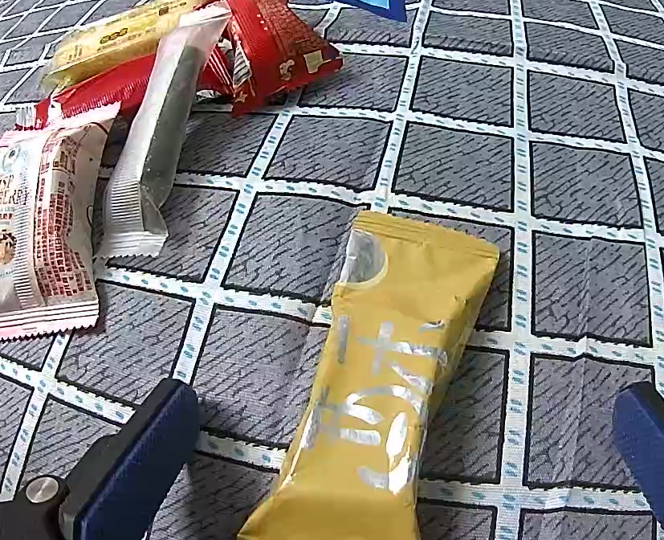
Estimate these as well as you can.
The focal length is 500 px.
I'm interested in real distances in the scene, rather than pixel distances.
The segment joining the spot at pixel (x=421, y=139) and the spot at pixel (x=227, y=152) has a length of 6.6 cm.
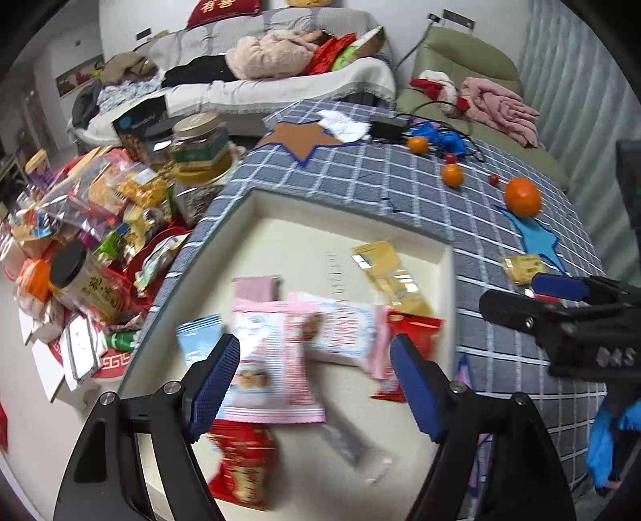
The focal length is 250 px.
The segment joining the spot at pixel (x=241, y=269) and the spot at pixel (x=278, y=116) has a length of 43.5 cm.
